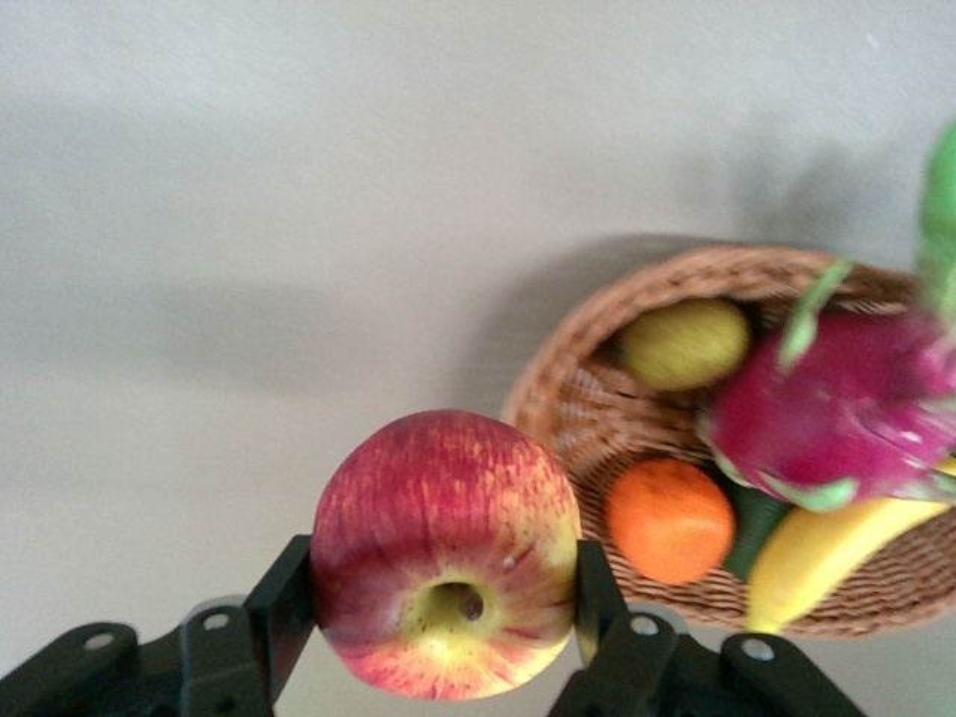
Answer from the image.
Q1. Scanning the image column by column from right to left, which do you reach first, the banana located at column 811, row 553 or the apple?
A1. The banana

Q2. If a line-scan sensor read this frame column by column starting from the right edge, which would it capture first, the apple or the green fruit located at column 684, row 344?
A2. The green fruit

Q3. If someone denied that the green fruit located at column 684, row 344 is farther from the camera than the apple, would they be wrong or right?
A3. Wrong

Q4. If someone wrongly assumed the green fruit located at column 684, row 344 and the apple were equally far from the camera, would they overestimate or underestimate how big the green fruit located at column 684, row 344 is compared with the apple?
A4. Underestimate

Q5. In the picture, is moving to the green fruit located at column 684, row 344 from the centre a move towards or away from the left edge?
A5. Away from

